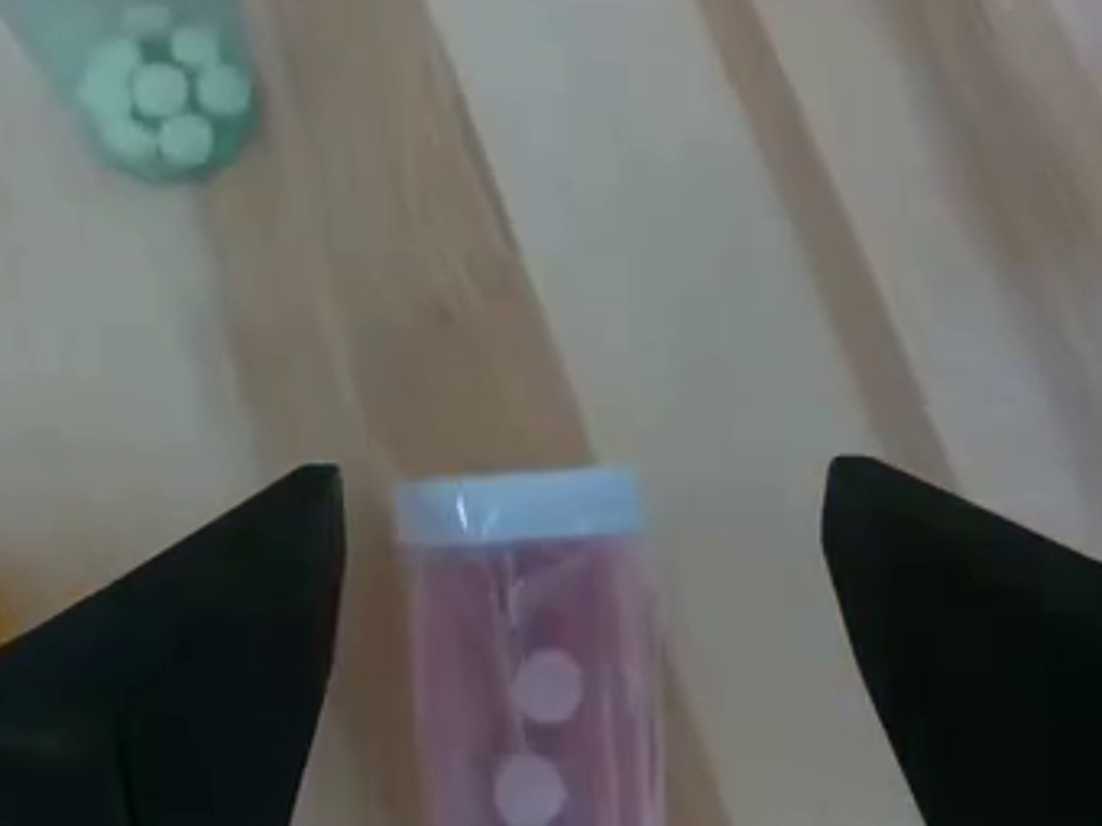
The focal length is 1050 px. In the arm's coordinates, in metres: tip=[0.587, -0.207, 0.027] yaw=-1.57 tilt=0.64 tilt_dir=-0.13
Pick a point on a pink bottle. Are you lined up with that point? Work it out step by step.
Pink bottle: at (533, 701)
Spot straight below the gripper: (560, 519)
Offset right in the image ≈ -0.003 m
Offset up in the image ≈ -0.020 m
Image right, in the arm's axes = (cos(yaw), sin(yaw)) = (cos(-1.57), sin(-1.57)) = (0.001, -1.000)
Image up, in the arm's axes = (-sin(yaw), cos(yaw)) = (1.000, 0.001)
Move = offset right × image right + offset up × image up = -0.003 × (0.001, -1.000) + (-0.020) × (1.000, 0.001) = (-0.020, 0.003) m
Target = tip + move = (0.587, -0.207) + (-0.020, 0.003) = (0.567, -0.204) m
Length of the move = √((-0.020)² + 0.003²) = 0.02022 m
Lined up (within 0.02 m)? 0.02022 ≥ 0.02, so no
